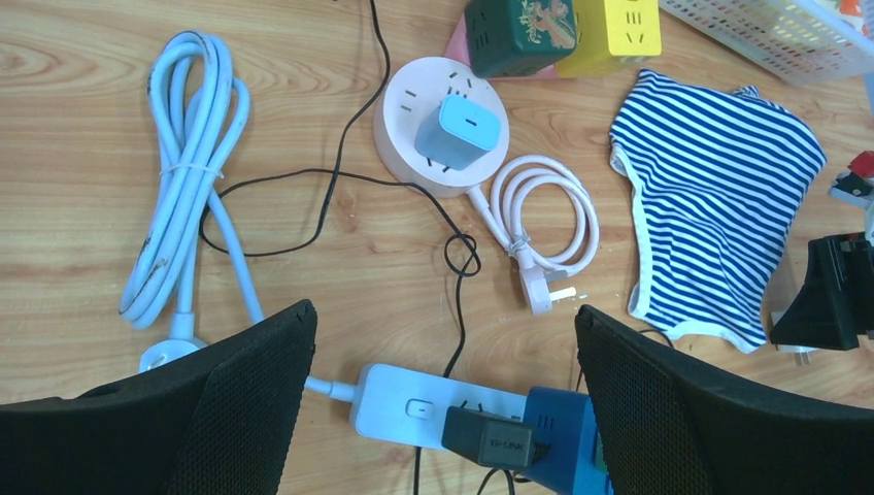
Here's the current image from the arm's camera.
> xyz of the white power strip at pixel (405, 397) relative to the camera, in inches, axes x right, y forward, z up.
[-1.0, 10.9, -3.5]
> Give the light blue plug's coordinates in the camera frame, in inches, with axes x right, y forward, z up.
[0.4, 10.8, 2.9]
